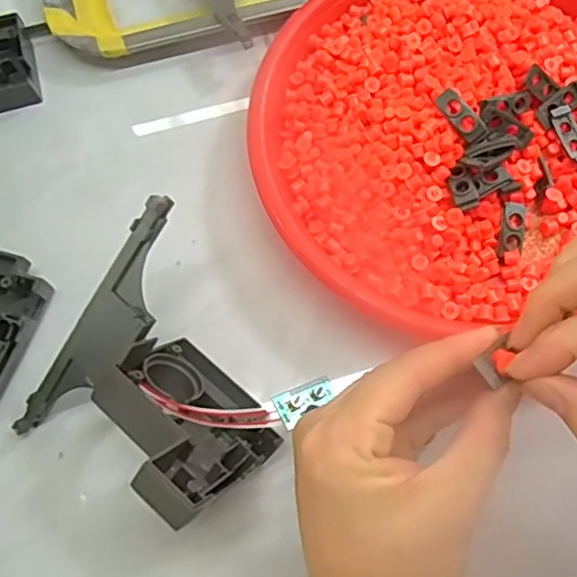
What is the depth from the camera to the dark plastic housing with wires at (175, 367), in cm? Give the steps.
Edge pixels: (168, 196), (22, 433)
Actual size across the line of sight ≈ 12.7 cm
Size in the image = √((168 − 22)² + (433 − 196)²) = 278 px
Focal length ≈ 610 px
Distance from the camera = focal length × actual size / size in the image = 610 × 12.7 / 278 = 27.9 cm
